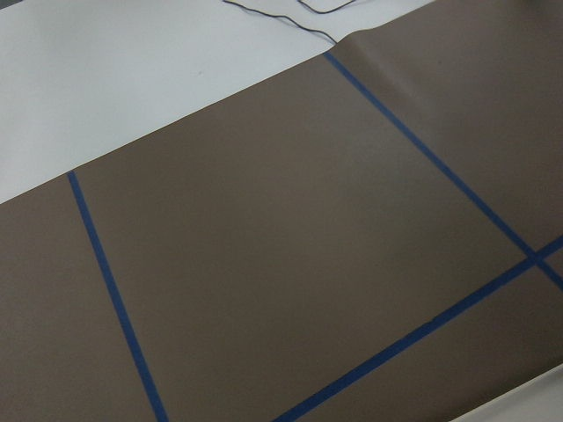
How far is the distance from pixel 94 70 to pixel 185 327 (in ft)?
2.00

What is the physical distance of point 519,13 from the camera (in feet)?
2.00

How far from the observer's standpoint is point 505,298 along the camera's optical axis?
1.329ft

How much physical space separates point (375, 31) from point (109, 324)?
0.54 meters

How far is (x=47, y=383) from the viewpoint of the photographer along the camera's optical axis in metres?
0.41

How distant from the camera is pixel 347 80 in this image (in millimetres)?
575

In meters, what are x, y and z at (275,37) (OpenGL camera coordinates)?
(-0.012, 0.344, -0.798)

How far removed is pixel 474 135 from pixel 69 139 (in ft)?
2.11

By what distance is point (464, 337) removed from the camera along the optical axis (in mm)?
391

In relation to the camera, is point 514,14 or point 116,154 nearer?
point 116,154

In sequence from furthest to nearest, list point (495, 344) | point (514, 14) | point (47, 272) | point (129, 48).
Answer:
point (129, 48)
point (514, 14)
point (47, 272)
point (495, 344)

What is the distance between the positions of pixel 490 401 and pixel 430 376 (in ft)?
0.17

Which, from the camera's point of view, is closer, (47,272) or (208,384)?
(208,384)

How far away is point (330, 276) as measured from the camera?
1.428 ft

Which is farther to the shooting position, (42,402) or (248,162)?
(248,162)

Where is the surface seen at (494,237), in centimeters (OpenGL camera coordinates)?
(22.8, -2.6, -43.8)

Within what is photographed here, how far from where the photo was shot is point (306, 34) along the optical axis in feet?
2.60

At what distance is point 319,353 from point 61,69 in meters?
0.76

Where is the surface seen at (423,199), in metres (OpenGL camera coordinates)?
(0.163, 0.016, -0.471)

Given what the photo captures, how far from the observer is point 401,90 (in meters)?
0.56

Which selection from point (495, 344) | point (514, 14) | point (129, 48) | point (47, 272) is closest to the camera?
point (495, 344)

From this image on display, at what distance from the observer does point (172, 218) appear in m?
0.49

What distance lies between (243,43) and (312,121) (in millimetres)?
349
